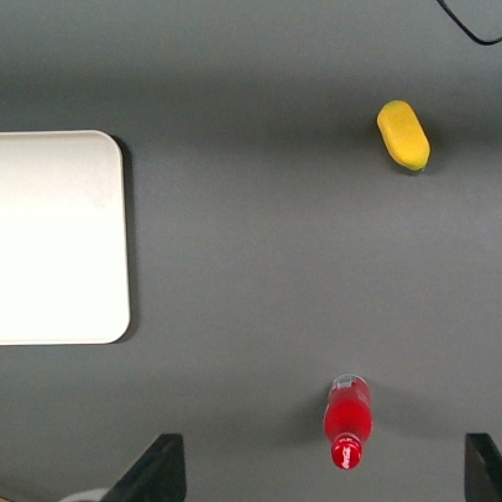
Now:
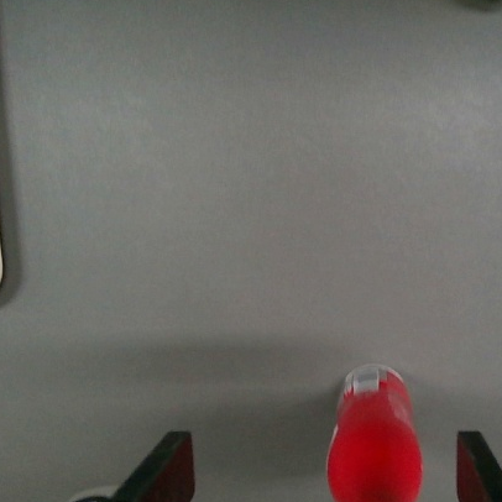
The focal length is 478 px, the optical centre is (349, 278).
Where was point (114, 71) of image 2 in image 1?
[200, 206]
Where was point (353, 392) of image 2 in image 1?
[337, 388]
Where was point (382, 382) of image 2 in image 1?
[353, 383]
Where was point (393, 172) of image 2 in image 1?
[359, 263]
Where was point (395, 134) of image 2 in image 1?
[360, 242]
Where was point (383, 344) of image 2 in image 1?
[355, 362]
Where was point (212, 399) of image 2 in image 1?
[253, 396]
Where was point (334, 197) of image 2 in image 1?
[326, 277]
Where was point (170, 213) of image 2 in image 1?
[230, 286]
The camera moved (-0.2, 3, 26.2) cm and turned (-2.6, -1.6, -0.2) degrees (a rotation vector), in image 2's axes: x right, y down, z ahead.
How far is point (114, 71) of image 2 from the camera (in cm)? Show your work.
In image 1: (200, 206)
Lens distortion: small
With the camera's turn undone = (200, 206) rotated by (2.6, 1.6, 0.2) degrees = (214, 184)
Shift in y = 184 - 71 = 113 px
Pixels from centre = 184 - 278 = -94 px
Depth = (focal length × move down - pixels from centre × move ahead) / shift = (478 × 3 - (-94) × 26.2) / 113 = (1434 - (-2462.8)) / 113 = 3896.8 / 113 = 34.5 cm
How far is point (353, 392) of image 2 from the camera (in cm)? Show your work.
In image 1: (337, 388)
Lens distortion: small
With the camera's turn undone = (337, 388) rotated by (2.6, 1.6, 0.2) degrees = (350, 365)
Shift in y = 365 - 392 = -27 px
Pixels from centre = 365 - 278 = 87 px
Depth = (focal length × move down - pixels from centre × move ahead) / shift = (478 × 3 - 87 × 26.2) / (-27) = (1434 - 2279.4) / (-27) = -845.4 / (-27) = 31.3 cm
